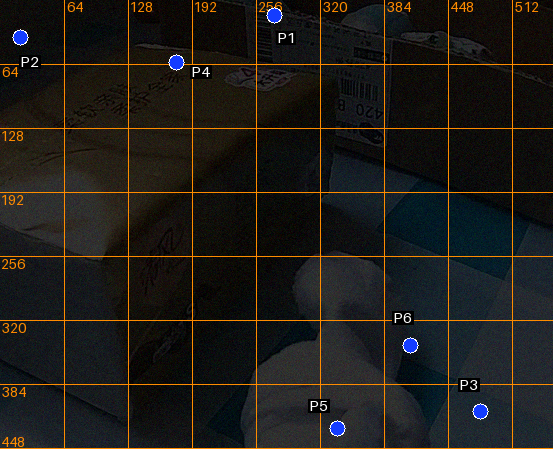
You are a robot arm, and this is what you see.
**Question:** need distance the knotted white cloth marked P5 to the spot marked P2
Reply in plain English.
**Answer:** Somewhere around 17.3 inches.

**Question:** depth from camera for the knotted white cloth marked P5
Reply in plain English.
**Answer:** Close to 4.6 inches.

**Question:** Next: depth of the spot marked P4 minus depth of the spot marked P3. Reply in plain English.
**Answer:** That's about 2.3 inches.

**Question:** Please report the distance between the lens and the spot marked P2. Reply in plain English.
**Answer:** 17.6 inches from the camera.

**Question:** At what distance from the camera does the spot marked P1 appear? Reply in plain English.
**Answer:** Depth: 11.0 inches.

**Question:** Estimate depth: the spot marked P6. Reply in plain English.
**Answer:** I'd say 7.7 inches.

